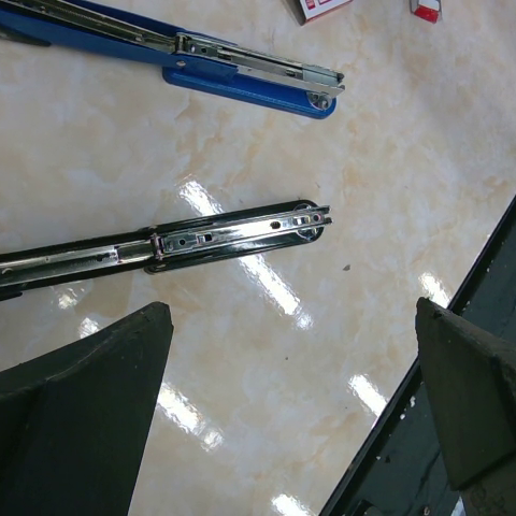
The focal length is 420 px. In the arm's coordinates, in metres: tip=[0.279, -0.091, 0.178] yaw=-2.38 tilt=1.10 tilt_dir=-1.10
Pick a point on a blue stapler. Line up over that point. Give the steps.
Blue stapler: at (198, 61)
Spot straight below the gripper: (176, 317)
Offset right in the image ≈ -0.001 m
Offset up in the image ≈ 0.178 m
Image right, in the arm's axes = (cos(yaw), sin(yaw)) = (cos(-2.38), sin(-2.38)) = (-0.724, -0.690)
Image up, in the arm's axes = (-sin(yaw), cos(yaw)) = (0.690, -0.724)
Move = offset right × image right + offset up × image up = -0.001 × (-0.724, -0.690) + 0.178 × (0.690, -0.724) = (0.124, -0.128) m
New position = tip + move = (0.279, -0.091) + (0.124, -0.128) = (0.403, -0.219) m
Distance to move = √(0.124² + (-0.128)²) = 0.178 m
Already lined up (within 0.02 m)? 0.178 ≥ 0.02, so no
